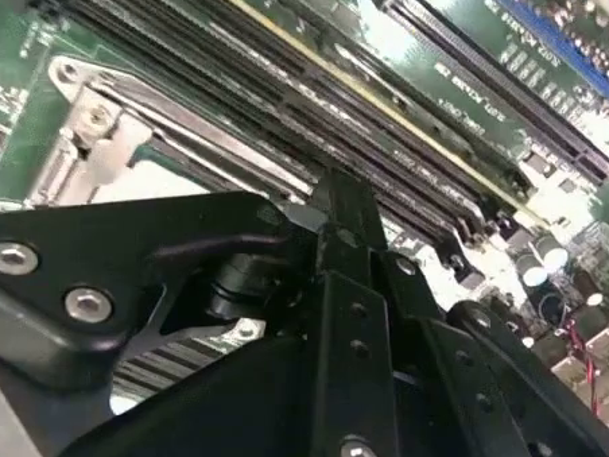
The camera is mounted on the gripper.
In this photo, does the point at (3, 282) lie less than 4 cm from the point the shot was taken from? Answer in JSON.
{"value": false}
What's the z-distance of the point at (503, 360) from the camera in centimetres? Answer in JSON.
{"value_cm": 11}
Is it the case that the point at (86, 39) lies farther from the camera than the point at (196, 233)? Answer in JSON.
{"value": true}
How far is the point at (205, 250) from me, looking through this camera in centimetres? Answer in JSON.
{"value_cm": 10}
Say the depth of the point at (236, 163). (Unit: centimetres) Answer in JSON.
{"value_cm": 16}
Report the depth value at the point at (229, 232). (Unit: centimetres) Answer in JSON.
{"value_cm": 10}
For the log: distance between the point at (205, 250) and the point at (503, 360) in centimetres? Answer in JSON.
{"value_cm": 6}
